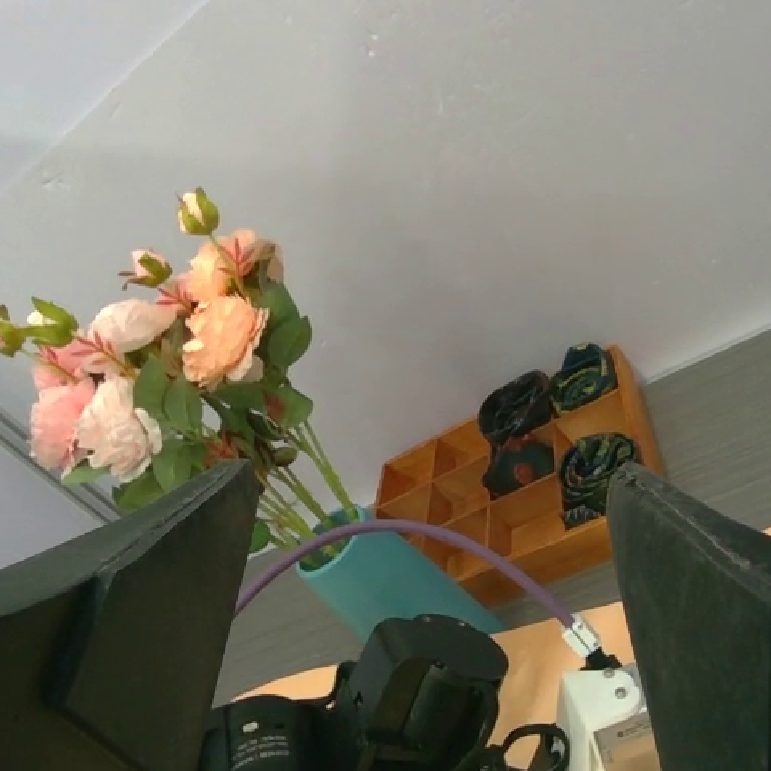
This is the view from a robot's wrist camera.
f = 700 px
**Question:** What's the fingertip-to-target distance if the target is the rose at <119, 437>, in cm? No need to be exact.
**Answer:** The gap is 36 cm.

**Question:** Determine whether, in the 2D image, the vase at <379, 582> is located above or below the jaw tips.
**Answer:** In the 2D image, the vase at <379, 582> is below the jaw tips.

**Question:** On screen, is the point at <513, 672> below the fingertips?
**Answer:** Yes.

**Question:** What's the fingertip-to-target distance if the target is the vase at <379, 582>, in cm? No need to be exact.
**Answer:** The gap is 40 cm.

